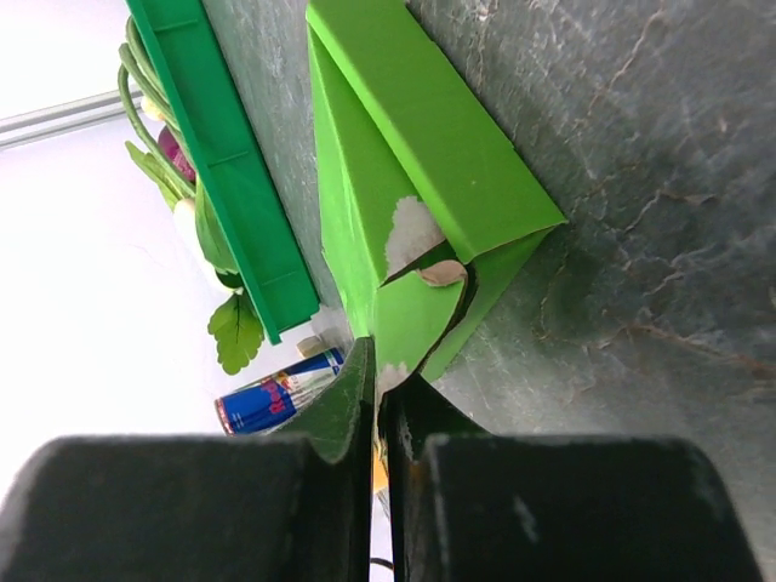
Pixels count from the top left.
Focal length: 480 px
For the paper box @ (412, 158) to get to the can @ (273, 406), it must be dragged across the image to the left.
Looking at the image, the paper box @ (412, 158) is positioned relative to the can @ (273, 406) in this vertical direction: up.
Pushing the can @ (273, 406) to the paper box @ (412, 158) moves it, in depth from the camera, closer
